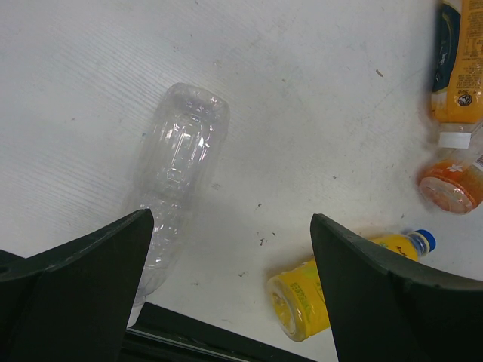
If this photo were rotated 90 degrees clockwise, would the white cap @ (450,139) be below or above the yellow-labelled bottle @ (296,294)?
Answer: below
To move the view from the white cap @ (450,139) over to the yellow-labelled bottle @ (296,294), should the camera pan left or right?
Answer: left
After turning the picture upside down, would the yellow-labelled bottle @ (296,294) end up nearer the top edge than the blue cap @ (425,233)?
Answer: yes
